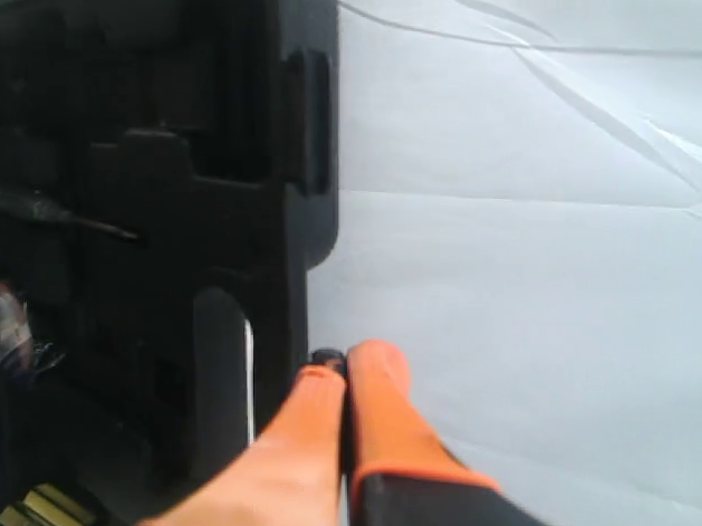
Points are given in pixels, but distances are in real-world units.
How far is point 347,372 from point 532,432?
53.2 centimetres

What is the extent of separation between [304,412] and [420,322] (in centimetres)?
54.9

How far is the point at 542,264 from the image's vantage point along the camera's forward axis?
1.821 feet

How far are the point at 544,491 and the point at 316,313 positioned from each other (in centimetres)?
31.7

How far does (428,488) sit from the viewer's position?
0.069 meters

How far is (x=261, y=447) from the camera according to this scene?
0.258ft

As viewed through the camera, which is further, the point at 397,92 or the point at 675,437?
the point at 397,92

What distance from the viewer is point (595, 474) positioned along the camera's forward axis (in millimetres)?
548

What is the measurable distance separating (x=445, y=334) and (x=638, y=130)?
0.278m

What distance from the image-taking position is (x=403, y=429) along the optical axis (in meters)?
0.084

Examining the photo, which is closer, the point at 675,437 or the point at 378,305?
the point at 675,437

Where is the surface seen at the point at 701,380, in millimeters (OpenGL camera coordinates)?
(310, -103, -497)

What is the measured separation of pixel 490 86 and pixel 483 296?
21.9 cm

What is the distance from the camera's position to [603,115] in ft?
1.696

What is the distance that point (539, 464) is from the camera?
575 mm

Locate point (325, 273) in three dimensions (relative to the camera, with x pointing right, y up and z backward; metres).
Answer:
(-0.032, -0.012, -0.681)

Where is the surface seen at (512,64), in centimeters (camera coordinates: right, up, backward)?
(16.4, 20.1, -55.3)

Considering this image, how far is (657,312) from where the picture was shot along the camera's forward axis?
0.509m

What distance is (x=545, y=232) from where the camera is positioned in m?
0.551

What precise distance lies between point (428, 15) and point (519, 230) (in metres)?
0.253

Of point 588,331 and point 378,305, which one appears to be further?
point 378,305
